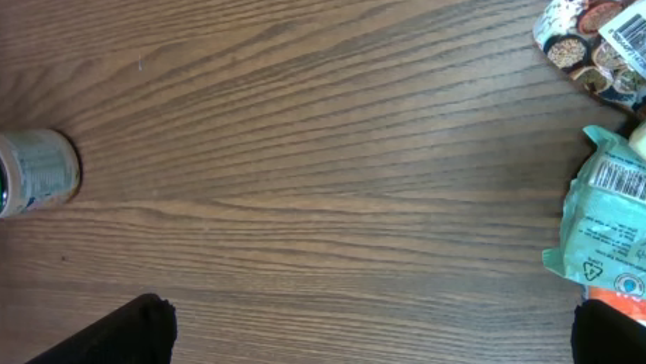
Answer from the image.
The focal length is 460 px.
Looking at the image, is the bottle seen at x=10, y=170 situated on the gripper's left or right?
left
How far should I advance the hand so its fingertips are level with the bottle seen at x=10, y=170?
224 mm
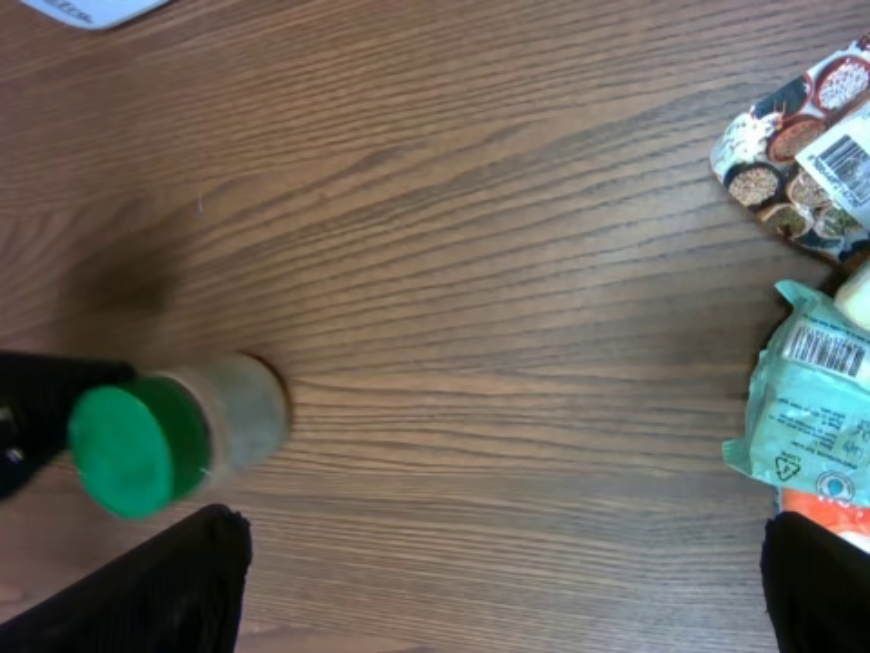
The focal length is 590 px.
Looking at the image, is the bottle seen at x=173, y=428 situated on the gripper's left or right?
left
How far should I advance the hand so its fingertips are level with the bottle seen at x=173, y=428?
146 mm
